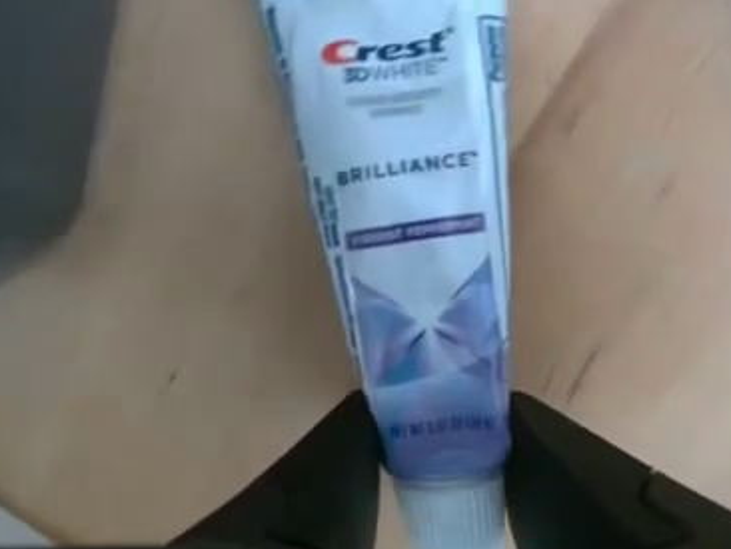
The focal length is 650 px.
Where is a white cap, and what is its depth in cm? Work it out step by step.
Pixel: (456, 540)
Edge pixels: (408, 538), (503, 531)
Size in pixels = √((503 − 408)² + (538 − 531)²) = 95 px
Actual size ≈ 1.5 cm
Depth = focal length × actual size ÷ size in pixels = 650 × 1.5 ÷ 95 = 10.3 cm
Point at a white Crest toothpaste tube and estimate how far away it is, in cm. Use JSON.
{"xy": [408, 210], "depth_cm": 8.3}
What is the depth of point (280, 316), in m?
0.107
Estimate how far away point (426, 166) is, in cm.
8.2
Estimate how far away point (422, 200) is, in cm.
8.3
